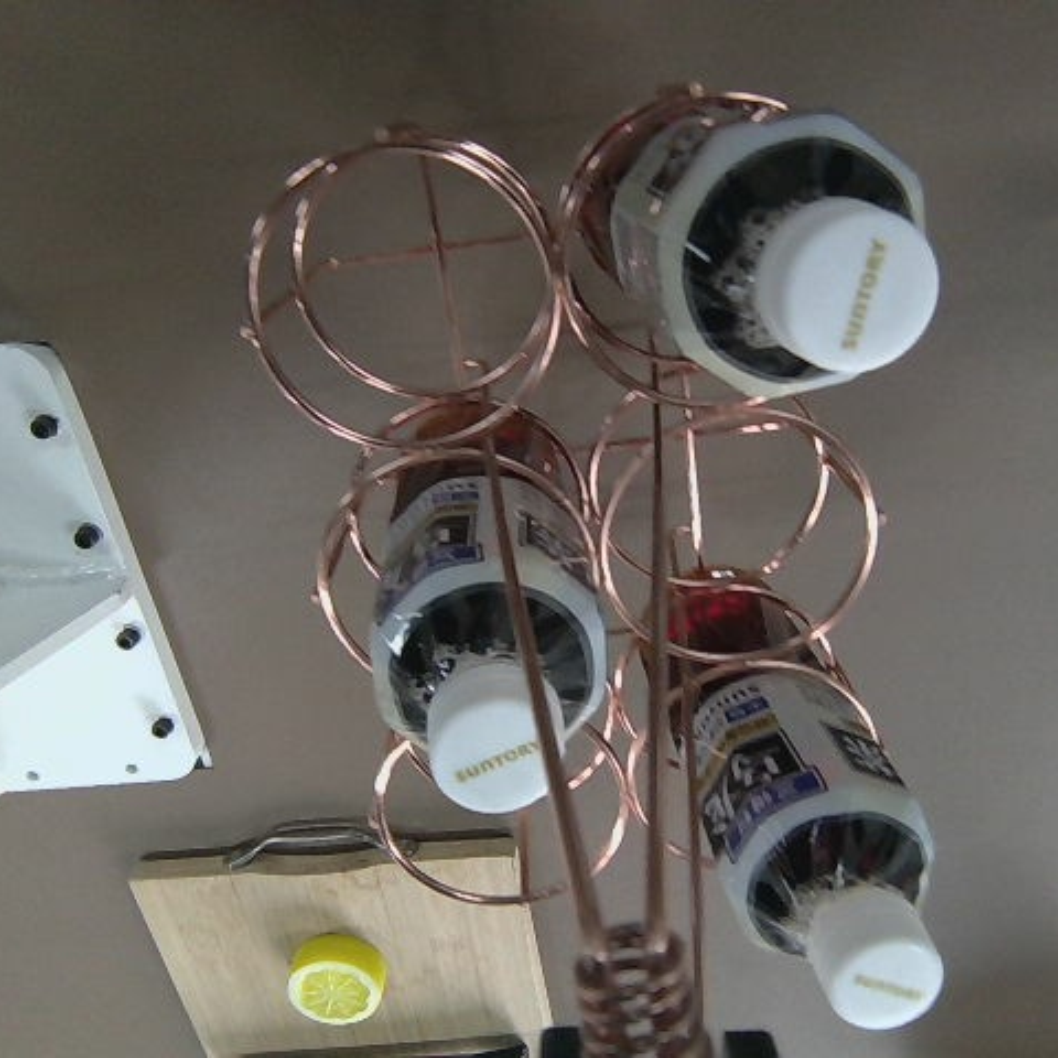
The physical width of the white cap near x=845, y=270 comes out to 4 centimeters.
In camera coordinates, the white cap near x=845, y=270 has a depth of 21 centimeters.
